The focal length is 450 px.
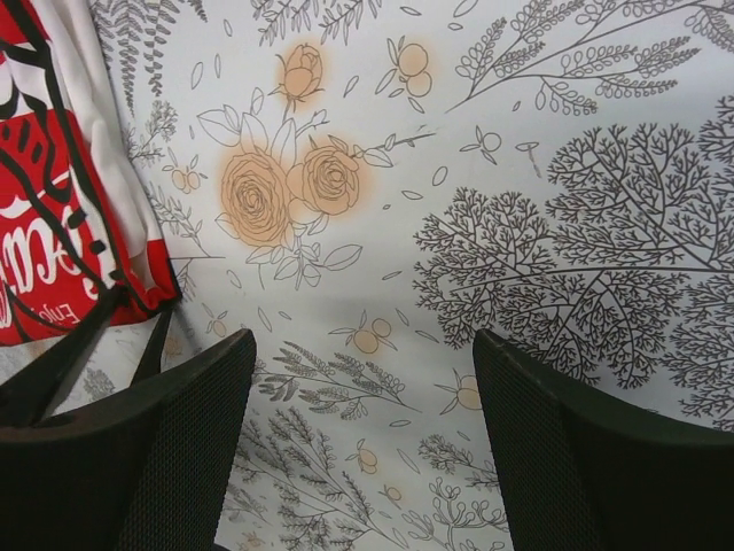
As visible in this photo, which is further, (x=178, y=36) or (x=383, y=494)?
(x=383, y=494)

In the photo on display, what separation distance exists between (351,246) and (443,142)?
0.053m

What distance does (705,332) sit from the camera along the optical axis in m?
0.125

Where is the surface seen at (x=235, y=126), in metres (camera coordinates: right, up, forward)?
(-0.055, 0.064, 0.188)

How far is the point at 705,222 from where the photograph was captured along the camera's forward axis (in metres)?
0.118

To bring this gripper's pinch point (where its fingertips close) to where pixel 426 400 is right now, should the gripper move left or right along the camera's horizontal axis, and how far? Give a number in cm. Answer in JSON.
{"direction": "right", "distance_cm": 2.5}

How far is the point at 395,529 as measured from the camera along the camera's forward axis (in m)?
0.214

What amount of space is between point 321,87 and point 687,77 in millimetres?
111

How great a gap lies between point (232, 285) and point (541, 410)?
0.164 metres

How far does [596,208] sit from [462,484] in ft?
0.400

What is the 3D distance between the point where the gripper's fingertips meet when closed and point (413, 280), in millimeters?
32

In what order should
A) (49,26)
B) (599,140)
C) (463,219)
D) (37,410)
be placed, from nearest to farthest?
(599,140), (463,219), (37,410), (49,26)

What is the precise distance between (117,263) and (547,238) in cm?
19.8

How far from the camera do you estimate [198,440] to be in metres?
0.101

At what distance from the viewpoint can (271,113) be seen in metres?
0.177

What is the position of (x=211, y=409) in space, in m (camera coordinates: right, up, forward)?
(-0.038, -0.031, 0.108)

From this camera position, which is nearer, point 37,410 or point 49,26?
point 37,410

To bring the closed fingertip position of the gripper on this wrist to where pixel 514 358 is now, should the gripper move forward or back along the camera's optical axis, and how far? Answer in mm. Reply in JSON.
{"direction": "back", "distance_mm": 35}

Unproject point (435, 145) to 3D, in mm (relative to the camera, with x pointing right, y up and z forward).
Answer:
(22, 44, 148)

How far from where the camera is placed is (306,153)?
0.174 meters

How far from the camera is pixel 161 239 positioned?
0.233m

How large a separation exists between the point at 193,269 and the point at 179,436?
15.3cm

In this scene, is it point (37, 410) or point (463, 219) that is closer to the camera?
point (463, 219)

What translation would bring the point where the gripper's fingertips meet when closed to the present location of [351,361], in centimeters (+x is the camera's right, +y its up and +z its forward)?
(-0.5, -1.6, 4.6)

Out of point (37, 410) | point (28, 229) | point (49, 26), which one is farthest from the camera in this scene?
point (28, 229)

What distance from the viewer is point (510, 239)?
14.5 cm

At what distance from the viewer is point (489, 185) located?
5.65 inches
